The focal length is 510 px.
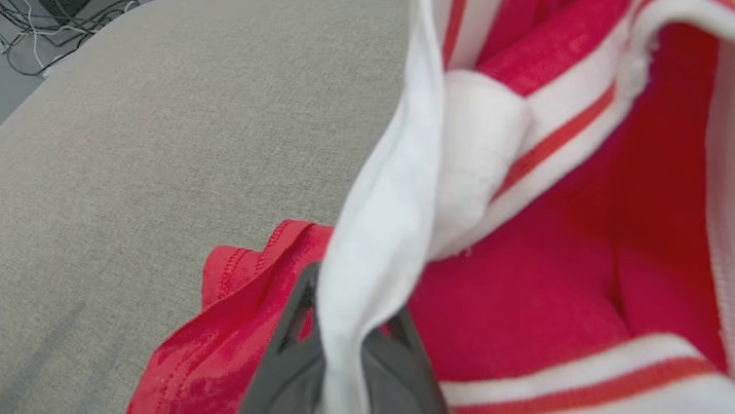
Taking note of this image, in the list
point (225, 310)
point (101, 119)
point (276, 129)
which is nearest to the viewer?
point (225, 310)

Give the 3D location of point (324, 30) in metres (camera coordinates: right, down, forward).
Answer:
(-0.033, -0.135, 0.383)

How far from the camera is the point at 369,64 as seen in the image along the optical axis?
33.1 cm

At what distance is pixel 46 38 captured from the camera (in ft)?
4.797

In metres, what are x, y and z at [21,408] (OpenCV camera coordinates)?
(-0.185, 0.108, 0.261)

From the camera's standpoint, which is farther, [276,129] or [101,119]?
[101,119]

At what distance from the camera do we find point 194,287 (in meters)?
0.258

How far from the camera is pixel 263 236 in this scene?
263mm

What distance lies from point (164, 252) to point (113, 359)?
0.201 ft

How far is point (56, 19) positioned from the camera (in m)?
1.411

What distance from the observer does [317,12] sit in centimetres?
40.8

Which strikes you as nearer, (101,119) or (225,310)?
(225,310)

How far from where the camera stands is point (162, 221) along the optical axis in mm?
299

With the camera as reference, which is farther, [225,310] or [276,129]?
[276,129]

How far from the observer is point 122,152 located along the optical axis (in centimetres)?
36.4

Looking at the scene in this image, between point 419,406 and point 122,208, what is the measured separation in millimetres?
303

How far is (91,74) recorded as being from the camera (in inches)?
19.30

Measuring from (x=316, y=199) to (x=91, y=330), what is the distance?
14.2cm

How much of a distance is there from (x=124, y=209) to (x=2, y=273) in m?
0.099

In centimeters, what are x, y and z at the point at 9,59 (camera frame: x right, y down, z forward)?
(-118.2, -48.8, 157.0)

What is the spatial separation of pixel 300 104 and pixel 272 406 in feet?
0.905

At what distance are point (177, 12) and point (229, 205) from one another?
339 mm

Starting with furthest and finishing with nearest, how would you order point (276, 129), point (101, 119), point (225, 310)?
1. point (101, 119)
2. point (276, 129)
3. point (225, 310)
